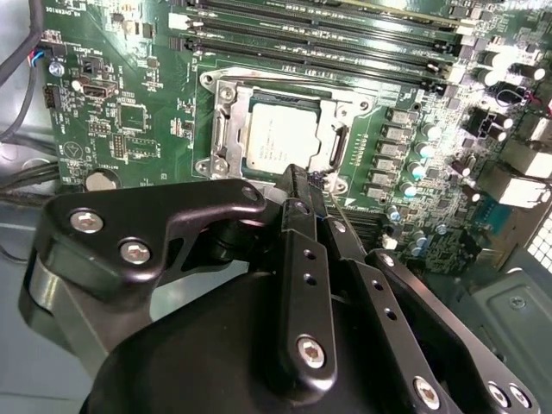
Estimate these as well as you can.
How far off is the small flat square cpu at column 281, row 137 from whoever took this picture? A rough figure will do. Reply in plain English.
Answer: Depth: 21 centimeters.
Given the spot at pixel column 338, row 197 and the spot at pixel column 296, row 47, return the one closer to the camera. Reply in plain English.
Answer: the spot at pixel column 296, row 47
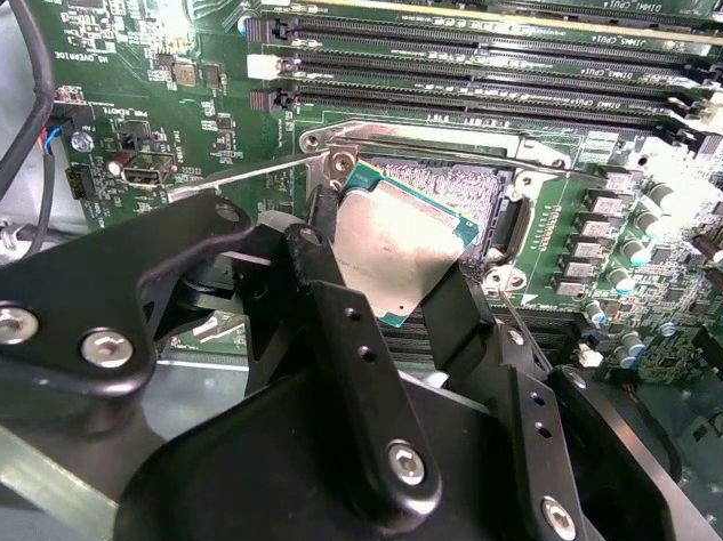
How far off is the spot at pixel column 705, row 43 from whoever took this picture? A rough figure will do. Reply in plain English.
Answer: Depth: 14 centimeters.
